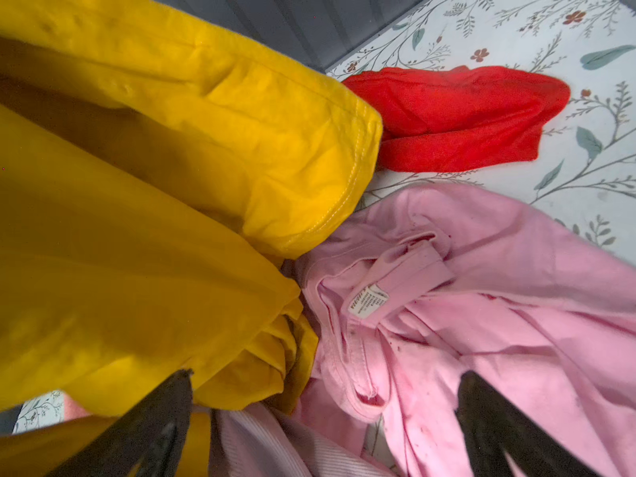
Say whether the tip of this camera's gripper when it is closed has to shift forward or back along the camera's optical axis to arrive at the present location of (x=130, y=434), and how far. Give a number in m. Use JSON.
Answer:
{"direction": "back", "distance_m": 0.028}

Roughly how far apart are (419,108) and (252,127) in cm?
16.8

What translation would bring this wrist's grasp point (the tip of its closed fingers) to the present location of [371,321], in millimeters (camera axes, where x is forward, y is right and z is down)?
(113, 40, 12)

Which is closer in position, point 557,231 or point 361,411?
point 557,231

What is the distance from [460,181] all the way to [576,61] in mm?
131

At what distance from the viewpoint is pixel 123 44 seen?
121 millimetres

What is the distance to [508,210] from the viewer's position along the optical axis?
193mm

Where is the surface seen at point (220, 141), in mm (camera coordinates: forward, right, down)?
(164, -59, -55)

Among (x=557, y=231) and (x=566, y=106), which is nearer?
(x=557, y=231)

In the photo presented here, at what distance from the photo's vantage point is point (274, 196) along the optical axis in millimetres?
193

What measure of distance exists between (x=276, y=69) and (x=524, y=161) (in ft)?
0.67

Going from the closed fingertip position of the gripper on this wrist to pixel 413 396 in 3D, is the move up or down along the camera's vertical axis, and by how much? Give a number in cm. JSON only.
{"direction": "down", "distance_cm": 5.7}

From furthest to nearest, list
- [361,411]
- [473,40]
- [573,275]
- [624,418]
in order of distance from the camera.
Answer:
[473,40] > [361,411] > [573,275] > [624,418]

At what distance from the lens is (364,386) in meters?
0.20

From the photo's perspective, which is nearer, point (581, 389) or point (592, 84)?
point (581, 389)

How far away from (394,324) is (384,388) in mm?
42

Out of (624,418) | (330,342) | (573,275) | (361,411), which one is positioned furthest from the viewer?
(330,342)

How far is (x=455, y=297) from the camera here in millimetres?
184

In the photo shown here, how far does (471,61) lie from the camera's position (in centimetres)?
27.5

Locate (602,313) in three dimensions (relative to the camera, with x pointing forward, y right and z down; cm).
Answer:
(13.8, 15.1, 3.7)

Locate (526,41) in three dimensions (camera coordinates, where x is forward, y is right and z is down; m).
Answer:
(0.248, 0.203, -0.179)

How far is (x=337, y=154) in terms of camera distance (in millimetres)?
170

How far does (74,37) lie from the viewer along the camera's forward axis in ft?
0.38

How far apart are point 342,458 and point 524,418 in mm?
150

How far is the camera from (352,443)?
0.21 metres

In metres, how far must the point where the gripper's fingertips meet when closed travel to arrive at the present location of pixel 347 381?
0.13

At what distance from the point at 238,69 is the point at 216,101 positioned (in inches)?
0.82
